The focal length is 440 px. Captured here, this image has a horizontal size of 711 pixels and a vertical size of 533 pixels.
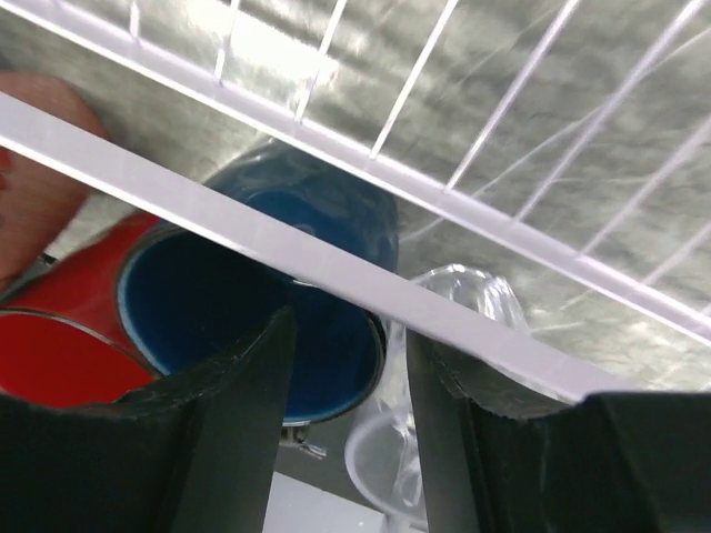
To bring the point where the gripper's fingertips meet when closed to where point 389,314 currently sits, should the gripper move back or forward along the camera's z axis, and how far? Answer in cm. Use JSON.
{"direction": "back", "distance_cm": 5.4}

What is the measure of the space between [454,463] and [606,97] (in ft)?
0.498

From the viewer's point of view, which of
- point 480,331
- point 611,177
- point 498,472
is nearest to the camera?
point 498,472

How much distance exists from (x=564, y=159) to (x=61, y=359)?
0.245 m

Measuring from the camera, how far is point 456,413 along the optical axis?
6.7 cm

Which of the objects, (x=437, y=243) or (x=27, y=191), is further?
(x=437, y=243)

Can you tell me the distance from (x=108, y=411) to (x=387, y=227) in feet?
0.418

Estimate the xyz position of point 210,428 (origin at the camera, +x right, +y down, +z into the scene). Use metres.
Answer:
(-0.025, 0.027, 0.072)

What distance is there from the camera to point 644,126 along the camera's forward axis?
0.164 meters

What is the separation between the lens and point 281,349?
0.419 ft

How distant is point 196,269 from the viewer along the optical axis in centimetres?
17.1

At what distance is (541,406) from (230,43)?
17.0 cm

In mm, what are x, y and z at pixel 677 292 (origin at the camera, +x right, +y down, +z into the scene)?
(146, 13, 202)

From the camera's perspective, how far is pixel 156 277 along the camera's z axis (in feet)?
0.485

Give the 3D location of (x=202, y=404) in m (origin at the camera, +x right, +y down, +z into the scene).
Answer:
(-0.026, 0.023, 0.071)

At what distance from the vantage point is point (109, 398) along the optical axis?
0.217 metres

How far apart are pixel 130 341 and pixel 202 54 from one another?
0.115 metres

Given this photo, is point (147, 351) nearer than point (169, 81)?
No

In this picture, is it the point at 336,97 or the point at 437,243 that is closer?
the point at 336,97

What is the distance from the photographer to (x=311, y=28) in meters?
0.163

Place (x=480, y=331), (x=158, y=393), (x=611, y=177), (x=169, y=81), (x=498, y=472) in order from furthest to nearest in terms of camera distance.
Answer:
(x=611, y=177) → (x=169, y=81) → (x=480, y=331) → (x=158, y=393) → (x=498, y=472)

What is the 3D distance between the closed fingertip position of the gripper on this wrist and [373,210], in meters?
0.044

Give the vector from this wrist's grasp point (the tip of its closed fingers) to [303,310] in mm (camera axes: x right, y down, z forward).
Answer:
(-22, 2, 49)

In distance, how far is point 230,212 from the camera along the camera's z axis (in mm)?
94

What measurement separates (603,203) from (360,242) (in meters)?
0.113

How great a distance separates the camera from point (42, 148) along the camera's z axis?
0.084 metres

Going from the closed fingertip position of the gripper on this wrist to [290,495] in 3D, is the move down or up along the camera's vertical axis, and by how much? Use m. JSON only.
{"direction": "down", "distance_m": 0.176}
